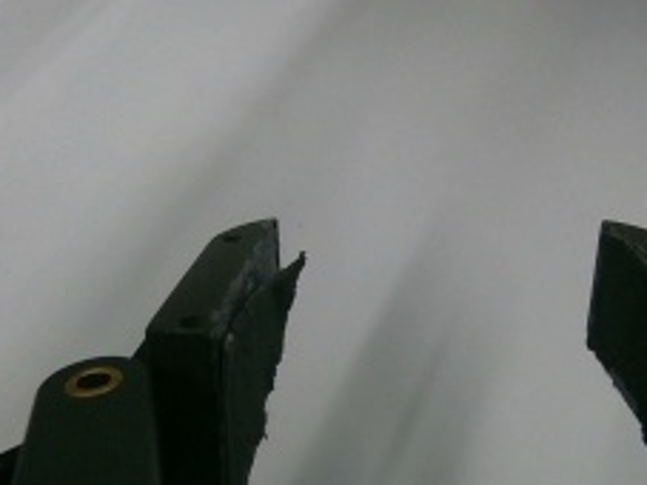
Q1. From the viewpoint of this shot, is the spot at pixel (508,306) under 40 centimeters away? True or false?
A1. true

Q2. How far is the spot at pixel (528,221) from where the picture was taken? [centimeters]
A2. around 19.5 centimeters

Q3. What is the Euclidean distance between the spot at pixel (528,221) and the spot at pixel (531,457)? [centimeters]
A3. around 7.4 centimeters

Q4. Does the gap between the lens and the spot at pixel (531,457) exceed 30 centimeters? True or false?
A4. false

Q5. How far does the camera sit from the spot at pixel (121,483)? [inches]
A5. around 2.2 inches

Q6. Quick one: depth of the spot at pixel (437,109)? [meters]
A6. around 0.217 meters

